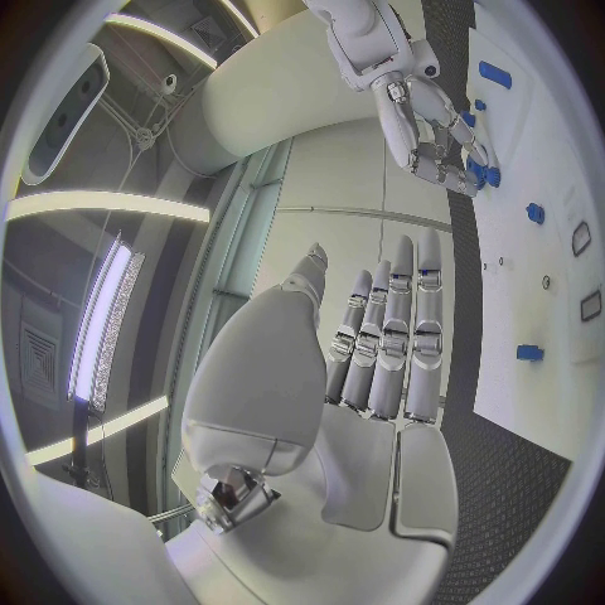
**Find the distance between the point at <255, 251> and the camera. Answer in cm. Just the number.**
166.1

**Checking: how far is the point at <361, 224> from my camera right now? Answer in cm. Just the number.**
113.2

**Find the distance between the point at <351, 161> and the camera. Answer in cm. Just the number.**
125.5

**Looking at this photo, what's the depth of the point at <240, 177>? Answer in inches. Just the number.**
68.0

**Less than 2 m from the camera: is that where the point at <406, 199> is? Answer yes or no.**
Yes

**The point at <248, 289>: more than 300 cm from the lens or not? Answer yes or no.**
No

